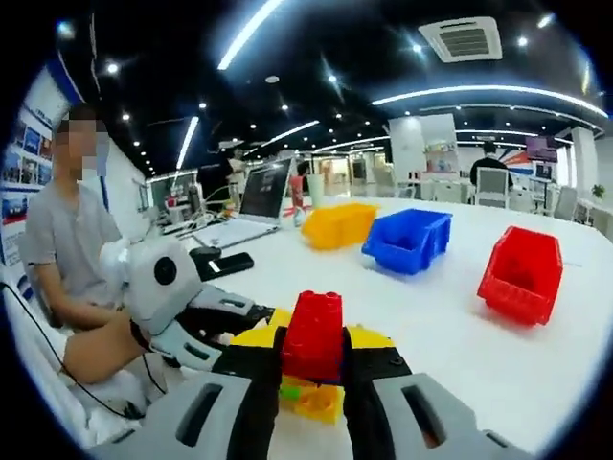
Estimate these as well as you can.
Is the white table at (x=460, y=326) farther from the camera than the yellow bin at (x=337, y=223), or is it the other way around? The yellow bin.
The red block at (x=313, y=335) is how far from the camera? About 0.094m.
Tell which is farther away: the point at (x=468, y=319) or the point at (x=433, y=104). The point at (x=433, y=104).
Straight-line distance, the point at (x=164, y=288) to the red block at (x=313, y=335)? About 0.110m.
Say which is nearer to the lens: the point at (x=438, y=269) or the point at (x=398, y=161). The point at (x=438, y=269).
